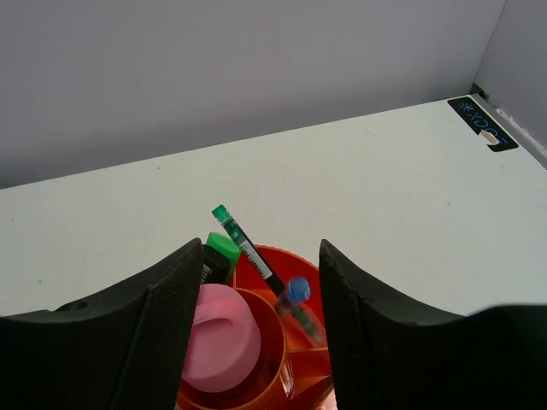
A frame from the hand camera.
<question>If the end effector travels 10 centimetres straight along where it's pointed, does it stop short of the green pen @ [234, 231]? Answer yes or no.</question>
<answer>no</answer>
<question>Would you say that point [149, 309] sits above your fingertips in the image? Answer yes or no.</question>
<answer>No.</answer>
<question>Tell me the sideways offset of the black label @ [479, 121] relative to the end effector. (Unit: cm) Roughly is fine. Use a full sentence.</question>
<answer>The lateral shift required before the jaws line up with the black label @ [479, 121] is 28 centimetres to the right.</answer>
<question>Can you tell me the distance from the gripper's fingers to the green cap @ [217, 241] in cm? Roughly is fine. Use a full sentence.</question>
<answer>The green cap @ [217, 241] sits 7 centimetres from the gripper's fingertips.</answer>
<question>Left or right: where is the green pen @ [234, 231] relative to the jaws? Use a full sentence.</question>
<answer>To center on the green pen @ [234, 231], the arm must translate left.</answer>
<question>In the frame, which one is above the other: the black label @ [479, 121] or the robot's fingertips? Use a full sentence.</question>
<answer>The black label @ [479, 121] appears above the robot's fingertips in the frame.</answer>
